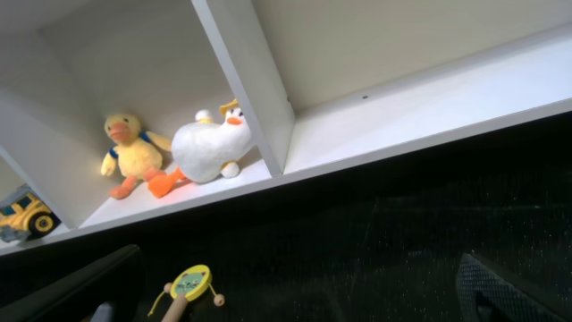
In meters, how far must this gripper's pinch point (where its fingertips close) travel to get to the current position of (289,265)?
0.241

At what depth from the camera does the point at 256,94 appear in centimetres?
31.1

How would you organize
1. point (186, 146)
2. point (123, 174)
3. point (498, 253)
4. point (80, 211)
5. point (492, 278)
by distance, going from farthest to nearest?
1. point (123, 174)
2. point (80, 211)
3. point (186, 146)
4. point (498, 253)
5. point (492, 278)

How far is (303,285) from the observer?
29.5cm

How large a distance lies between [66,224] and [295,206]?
322mm

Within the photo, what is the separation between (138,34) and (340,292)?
42.3cm

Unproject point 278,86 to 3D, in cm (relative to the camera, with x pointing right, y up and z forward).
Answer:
(-0.9, 11.2, 42.4)

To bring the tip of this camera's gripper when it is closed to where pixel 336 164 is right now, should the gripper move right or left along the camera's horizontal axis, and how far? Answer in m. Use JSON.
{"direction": "right", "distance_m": 0.054}

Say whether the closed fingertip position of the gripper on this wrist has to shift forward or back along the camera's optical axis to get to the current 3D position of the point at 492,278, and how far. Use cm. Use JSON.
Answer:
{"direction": "back", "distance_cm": 2.2}

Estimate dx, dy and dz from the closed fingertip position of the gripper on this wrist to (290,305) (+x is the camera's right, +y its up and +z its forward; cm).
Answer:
(0.6, -10.6, 18.2)

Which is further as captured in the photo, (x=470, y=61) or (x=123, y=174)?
(x=123, y=174)

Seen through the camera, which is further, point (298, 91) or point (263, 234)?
point (298, 91)

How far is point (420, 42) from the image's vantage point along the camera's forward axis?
0.420 meters

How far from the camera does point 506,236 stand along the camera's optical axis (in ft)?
0.843

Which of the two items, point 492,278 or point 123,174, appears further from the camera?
point 123,174

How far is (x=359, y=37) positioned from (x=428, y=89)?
12.7 centimetres

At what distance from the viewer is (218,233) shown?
42.8cm

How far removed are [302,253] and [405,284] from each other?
115mm

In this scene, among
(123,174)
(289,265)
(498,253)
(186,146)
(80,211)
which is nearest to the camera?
(498,253)

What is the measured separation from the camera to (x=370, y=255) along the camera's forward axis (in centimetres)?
29.4

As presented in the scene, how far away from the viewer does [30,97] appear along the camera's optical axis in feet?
1.286

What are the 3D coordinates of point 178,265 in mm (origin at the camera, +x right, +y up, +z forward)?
(-147, -141, 404)

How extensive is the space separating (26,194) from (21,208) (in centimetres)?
2.1

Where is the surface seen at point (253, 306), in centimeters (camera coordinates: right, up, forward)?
(-3.2, -14.5, 29.7)

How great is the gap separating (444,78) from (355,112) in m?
0.125

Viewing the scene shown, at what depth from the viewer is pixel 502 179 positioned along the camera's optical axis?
312 mm

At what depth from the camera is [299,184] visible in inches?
17.76
